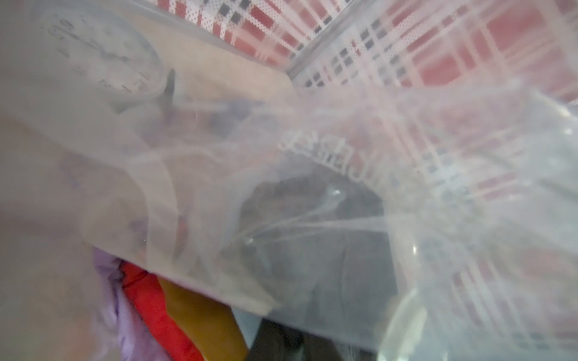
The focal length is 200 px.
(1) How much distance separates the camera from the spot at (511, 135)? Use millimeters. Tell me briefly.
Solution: About 411mm.
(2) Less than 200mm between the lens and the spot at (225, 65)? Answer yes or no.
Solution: No
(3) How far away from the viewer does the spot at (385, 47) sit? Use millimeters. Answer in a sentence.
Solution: The camera is 529mm from the spot at (385, 47).
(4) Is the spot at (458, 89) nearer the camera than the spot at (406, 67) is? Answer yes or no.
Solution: Yes
